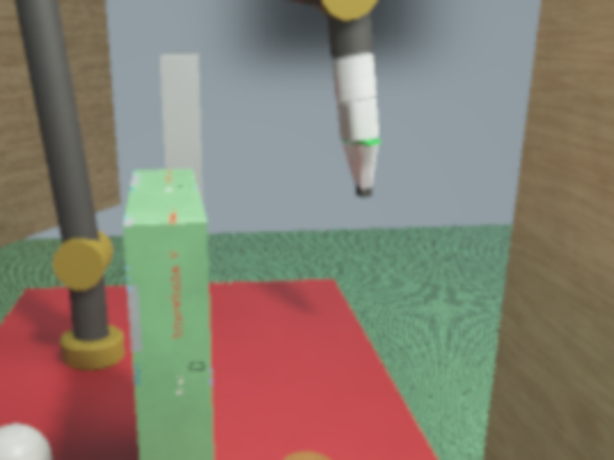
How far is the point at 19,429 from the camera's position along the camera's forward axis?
598 mm

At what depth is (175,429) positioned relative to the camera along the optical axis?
48.4cm

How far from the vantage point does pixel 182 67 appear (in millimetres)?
1773

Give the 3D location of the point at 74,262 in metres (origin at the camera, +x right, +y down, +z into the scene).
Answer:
(-0.286, 0.039, 0.826)

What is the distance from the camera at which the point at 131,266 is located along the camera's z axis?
0.448 m

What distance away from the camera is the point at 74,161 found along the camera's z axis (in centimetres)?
81.1

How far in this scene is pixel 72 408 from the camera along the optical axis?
0.765 metres

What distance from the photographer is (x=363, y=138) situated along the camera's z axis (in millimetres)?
833

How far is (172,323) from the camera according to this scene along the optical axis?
464 millimetres

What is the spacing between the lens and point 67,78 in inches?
31.34

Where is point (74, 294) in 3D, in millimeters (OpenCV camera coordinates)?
(-296, 81, 850)
